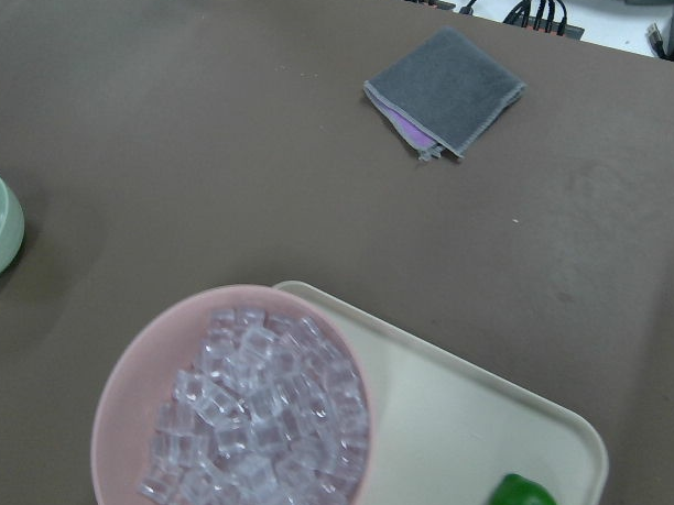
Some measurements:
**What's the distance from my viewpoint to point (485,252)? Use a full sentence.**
Relative to the camera, point (485,252) sits at a depth of 47 cm.

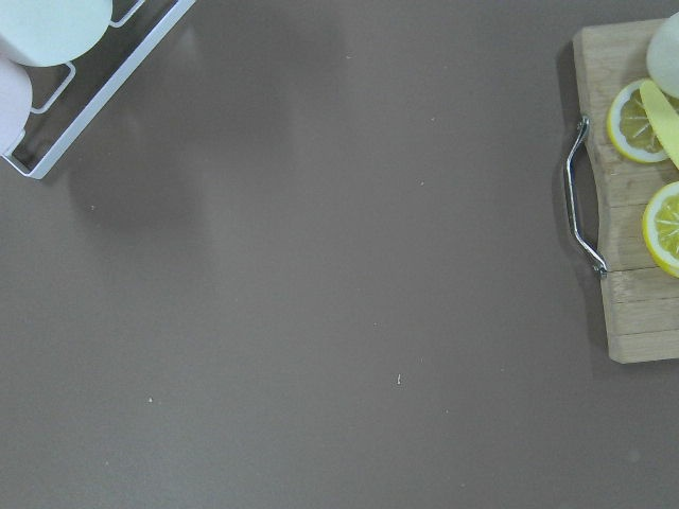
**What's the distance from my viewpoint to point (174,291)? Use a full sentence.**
Relative to the camera, point (174,291) sits at a depth of 37 cm.

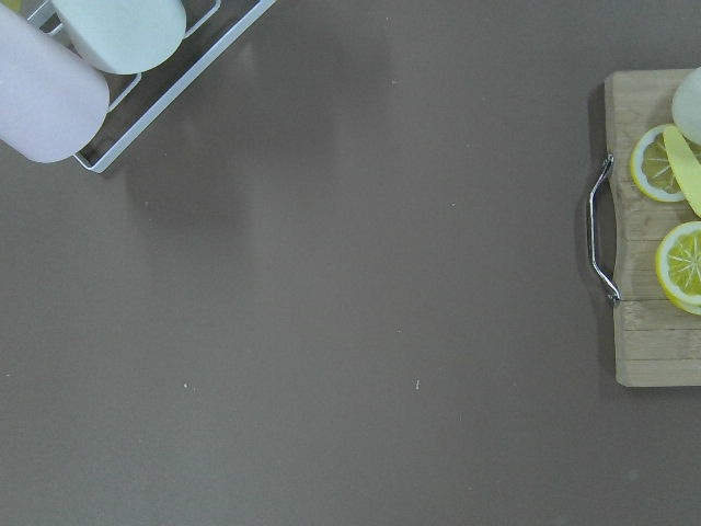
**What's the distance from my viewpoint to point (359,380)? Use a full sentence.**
Relative to the camera, point (359,380) sits at a depth of 41 cm.

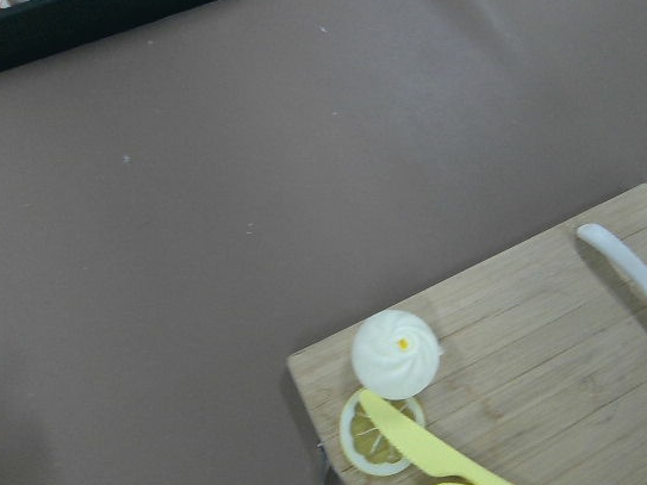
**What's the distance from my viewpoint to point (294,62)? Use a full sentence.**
Relative to the camera, point (294,62) sits at a depth of 51 cm.

